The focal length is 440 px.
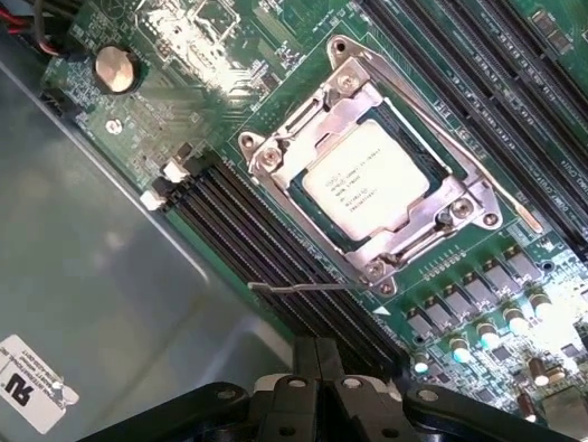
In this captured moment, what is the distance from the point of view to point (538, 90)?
162 mm

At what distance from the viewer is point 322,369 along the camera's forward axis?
12.5 centimetres

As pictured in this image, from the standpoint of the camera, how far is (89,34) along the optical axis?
199 mm

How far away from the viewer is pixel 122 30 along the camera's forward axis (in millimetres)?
194

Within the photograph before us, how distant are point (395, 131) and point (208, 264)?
0.375ft

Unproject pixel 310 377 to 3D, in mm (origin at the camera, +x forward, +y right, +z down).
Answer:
(120, 4, 43)

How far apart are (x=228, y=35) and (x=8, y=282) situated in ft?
0.419

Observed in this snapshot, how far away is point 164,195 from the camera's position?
0.200 metres

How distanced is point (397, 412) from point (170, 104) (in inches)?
6.46

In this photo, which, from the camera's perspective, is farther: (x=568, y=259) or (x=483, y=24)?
(x=568, y=259)

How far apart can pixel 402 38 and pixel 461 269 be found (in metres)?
0.100

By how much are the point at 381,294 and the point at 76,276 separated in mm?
134

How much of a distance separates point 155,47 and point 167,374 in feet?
0.460

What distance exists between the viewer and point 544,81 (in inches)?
6.41

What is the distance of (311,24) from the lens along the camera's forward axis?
17.5 centimetres

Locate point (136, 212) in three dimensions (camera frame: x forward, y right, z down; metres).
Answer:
(0.217, -0.079, -0.004)

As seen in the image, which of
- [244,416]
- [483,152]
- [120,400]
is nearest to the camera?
[244,416]

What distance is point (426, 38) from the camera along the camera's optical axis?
16.5 centimetres

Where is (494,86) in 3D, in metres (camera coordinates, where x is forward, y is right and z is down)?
(0.165, 0.074, -0.049)

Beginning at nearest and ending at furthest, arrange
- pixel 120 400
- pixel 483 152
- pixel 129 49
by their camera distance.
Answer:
pixel 120 400
pixel 483 152
pixel 129 49

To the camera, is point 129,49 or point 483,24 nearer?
point 483,24

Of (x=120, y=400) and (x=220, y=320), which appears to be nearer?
(x=120, y=400)

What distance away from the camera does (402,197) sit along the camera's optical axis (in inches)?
7.25
